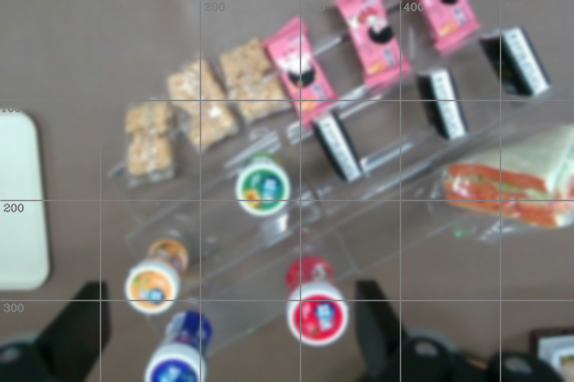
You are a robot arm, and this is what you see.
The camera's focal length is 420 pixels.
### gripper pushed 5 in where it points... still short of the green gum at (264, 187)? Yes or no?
Yes.

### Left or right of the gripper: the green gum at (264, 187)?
Right.

